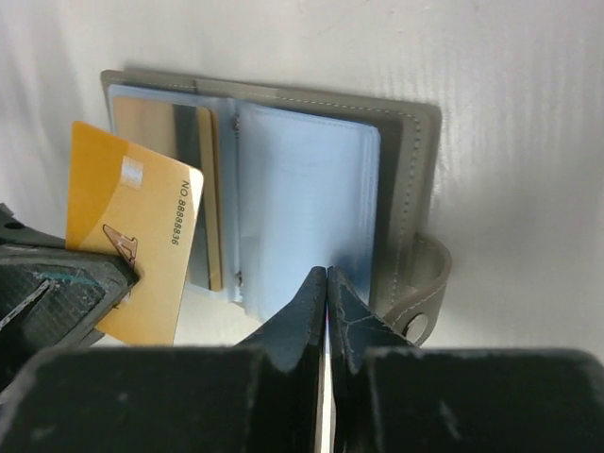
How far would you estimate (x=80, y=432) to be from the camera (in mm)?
31

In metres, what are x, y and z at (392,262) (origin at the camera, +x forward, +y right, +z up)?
(0.139, 0.031, -0.012)

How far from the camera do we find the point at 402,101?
0.127 m

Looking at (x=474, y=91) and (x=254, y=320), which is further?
(x=254, y=320)

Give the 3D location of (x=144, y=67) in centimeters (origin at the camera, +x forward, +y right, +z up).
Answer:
(19.3, -7.2, 7.3)

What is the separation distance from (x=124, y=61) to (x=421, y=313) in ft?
0.581

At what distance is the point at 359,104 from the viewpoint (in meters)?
0.136

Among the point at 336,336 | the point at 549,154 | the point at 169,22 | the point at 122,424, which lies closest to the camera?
the point at 122,424

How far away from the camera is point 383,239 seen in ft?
0.454

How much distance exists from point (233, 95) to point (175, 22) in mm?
42

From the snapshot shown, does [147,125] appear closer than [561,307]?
No

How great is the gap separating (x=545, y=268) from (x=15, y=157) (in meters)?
0.332

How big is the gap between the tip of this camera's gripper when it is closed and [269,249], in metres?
0.030

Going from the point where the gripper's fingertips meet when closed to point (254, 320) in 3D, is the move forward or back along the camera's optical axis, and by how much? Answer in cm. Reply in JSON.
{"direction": "forward", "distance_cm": 5.3}

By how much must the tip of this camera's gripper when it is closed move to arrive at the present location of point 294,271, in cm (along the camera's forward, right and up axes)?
(1.3, -1.1, 0.0)

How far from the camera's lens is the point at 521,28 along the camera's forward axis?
103 mm

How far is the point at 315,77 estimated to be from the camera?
14.3cm

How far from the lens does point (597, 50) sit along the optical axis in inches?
3.73

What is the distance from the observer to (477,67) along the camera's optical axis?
11.2cm

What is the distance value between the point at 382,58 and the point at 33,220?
0.296m

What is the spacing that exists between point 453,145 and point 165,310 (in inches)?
4.78

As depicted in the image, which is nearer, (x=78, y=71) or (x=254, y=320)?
(x=254, y=320)

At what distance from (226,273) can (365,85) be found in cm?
10.5

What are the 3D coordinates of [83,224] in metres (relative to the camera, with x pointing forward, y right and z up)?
(0.163, -0.084, 0.001)

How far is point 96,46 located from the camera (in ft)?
0.681

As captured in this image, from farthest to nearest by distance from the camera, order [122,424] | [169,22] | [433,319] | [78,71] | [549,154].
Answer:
[78,71] > [169,22] > [433,319] > [549,154] > [122,424]

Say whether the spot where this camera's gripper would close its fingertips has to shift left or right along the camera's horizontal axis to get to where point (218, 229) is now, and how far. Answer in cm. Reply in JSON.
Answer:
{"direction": "left", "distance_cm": 4.5}
